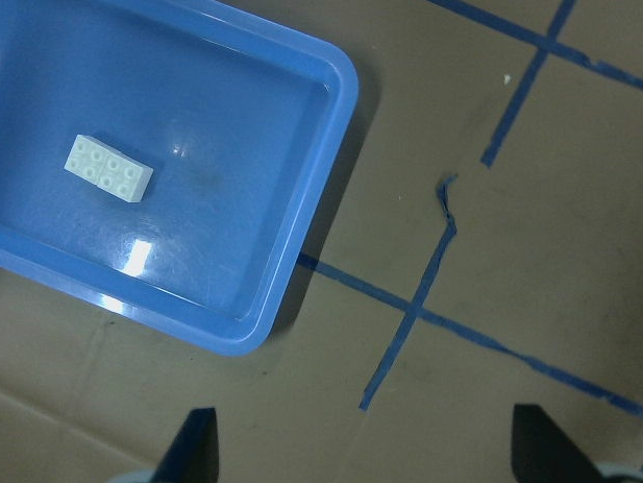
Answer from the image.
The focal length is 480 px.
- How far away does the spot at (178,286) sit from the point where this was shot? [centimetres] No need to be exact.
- About 43 cm.
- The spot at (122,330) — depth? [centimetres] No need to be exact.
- About 44 cm.
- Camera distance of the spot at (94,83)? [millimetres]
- About 421 mm.
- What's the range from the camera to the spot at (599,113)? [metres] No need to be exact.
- About 0.38 m.
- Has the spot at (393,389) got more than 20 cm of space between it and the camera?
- Yes.
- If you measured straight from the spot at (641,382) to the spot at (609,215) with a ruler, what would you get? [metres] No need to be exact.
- About 0.14 m.
